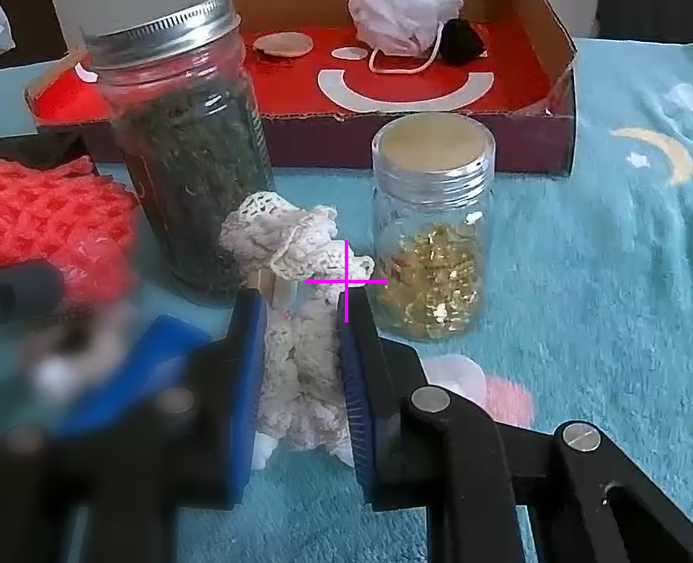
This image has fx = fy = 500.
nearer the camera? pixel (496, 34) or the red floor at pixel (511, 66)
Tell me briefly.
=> The red floor at pixel (511, 66) is nearer the lens.
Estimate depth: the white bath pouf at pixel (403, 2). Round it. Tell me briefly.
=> Roughly 35 centimetres from the viewpoint.
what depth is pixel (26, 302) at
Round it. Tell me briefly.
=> Its depth is about 14 centimetres.
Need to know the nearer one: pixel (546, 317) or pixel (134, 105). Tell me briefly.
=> Pixel (134, 105) is nearer.
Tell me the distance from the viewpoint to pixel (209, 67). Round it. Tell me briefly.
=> 15 centimetres.
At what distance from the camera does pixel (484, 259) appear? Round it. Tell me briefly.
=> Its depth is about 18 centimetres.
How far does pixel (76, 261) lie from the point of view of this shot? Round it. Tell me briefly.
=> I'd say 16 centimetres.
